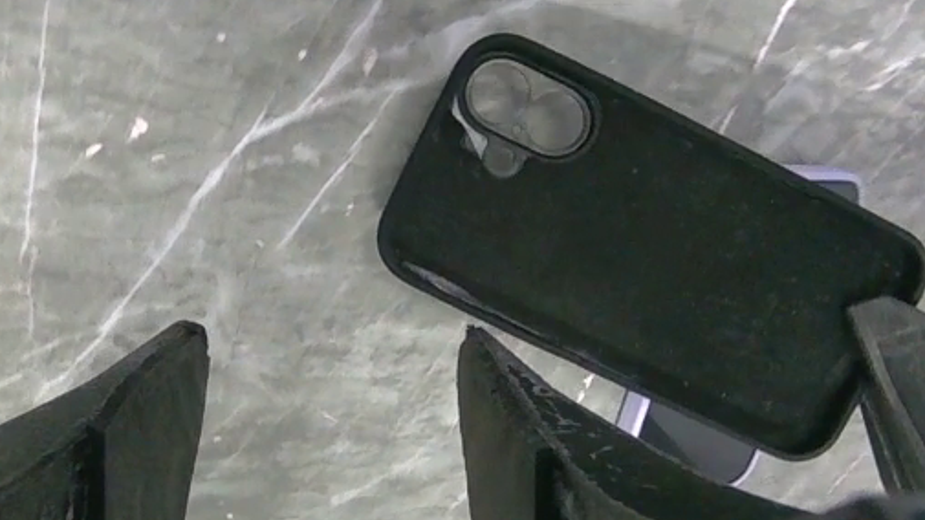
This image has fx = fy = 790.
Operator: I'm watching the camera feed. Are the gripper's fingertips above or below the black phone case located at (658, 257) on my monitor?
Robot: below
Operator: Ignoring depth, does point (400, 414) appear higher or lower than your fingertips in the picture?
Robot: lower
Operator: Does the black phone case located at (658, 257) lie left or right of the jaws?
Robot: right
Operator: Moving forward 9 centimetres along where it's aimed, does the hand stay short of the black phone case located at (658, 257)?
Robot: no
